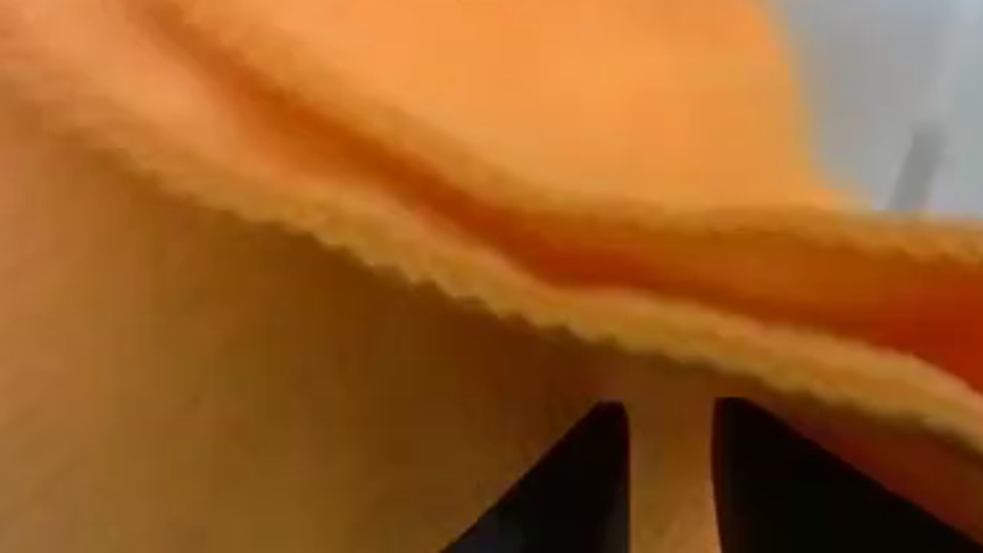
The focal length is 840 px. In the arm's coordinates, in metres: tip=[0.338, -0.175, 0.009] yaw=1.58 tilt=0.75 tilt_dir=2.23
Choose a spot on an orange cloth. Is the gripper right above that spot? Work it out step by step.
Orange cloth: pixel (185, 385)
Going straight down, the gripper lands at: (644, 435)
Gap right in the image ≈ -0.055 m
Gap up in the image ≈ 0.008 m
Image right, in the arm's axes = (cos(yaw), sin(yaw)) = (cos(1.58), sin(1.58)) = (-0.009, 1.000)
Image up, in the arm's axes = (-sin(yaw), cos(yaw)) = (-1.000, -0.009)
Move = gap right × image right + gap up × image up = -0.055 × (-0.009, 1.000) + 0.008 × (-1.000, -0.009) = (-0.008, -0.055) m
Goal = tip + move = (0.338, -0.175) + (-0.008, -0.055) = (0.330, -0.230) m
Length of the move = √((-0.008)² + (-0.055)²) = 0.056 m
Lined up (within 0.02 m)? 0.056 ≥ 0.02, so no
